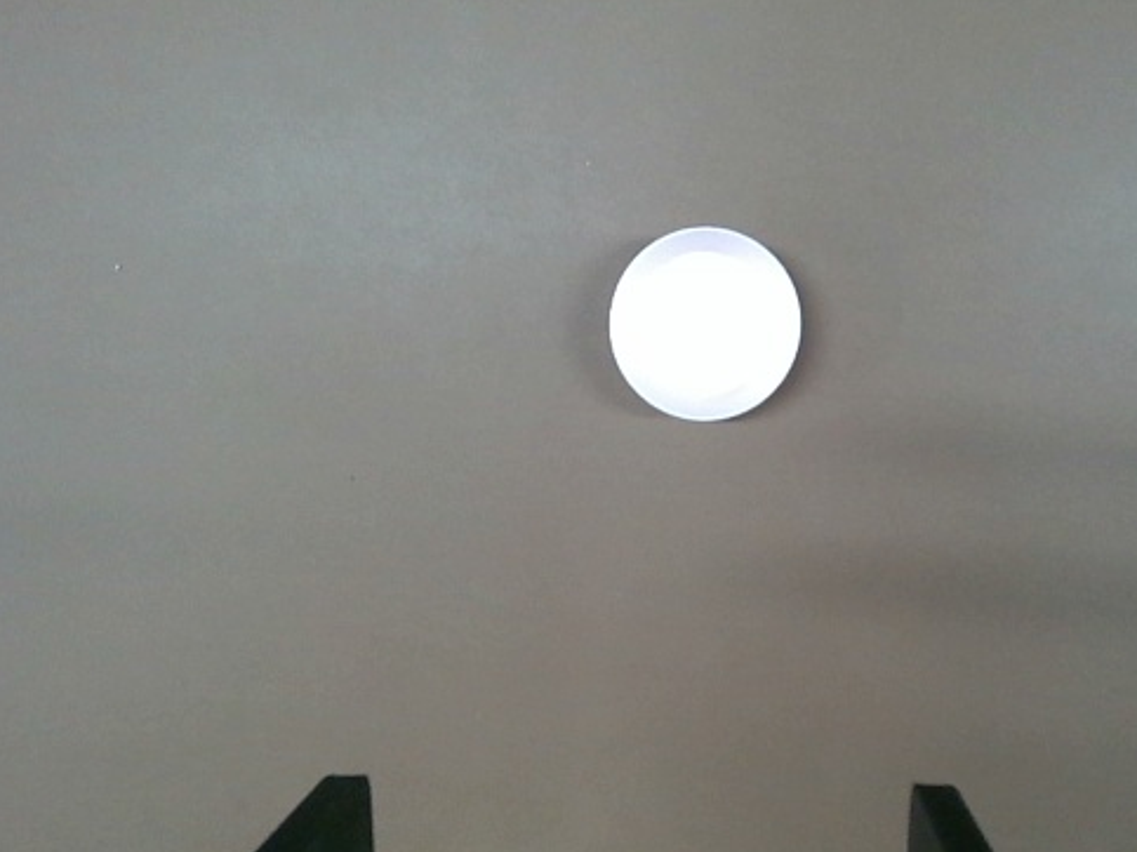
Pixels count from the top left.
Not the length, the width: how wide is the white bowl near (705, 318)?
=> Probably around 12.2cm.
